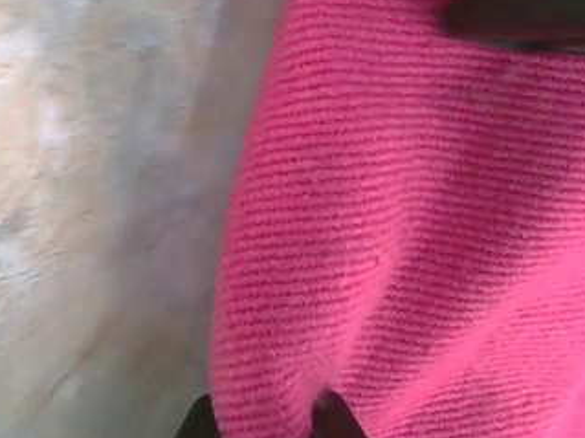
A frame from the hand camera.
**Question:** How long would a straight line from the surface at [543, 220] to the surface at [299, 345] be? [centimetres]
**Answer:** 3.6 cm

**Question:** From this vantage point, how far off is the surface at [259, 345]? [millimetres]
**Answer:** 81 mm

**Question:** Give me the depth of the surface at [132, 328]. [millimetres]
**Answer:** 92 mm

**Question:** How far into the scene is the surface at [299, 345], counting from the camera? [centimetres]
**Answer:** 8.3 cm

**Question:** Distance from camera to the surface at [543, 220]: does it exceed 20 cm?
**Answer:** no

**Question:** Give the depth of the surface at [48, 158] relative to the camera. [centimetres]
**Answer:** 8.0 cm

